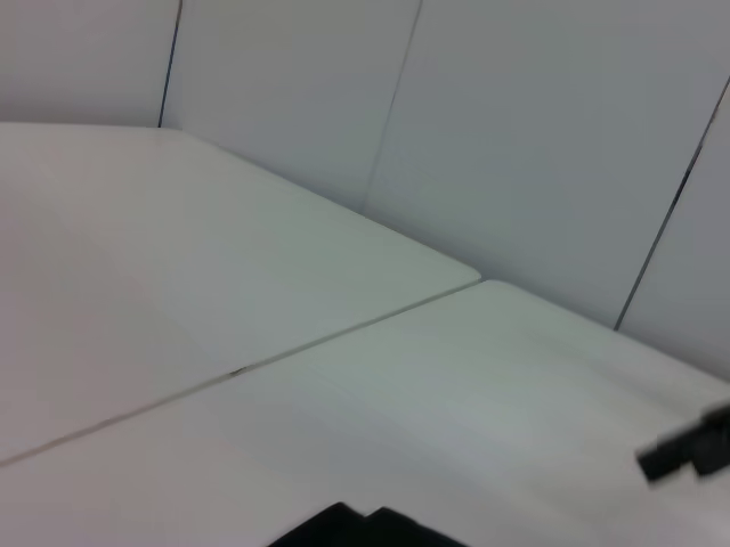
more distant: point <366, 164> or point <649, 267>:
Point <366, 164>
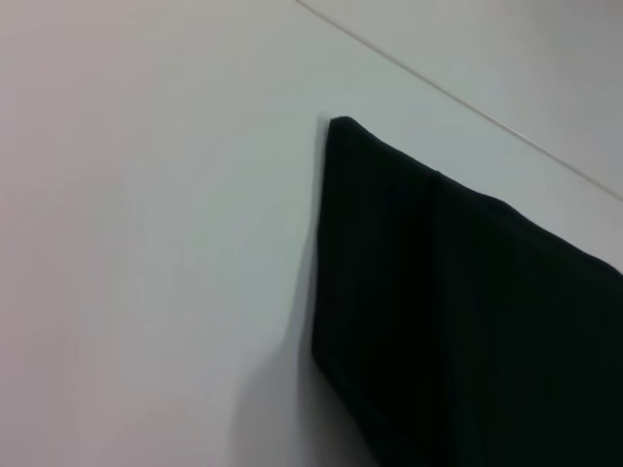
more distant: point <440, 135> or point <288, 234>:
Point <440, 135>
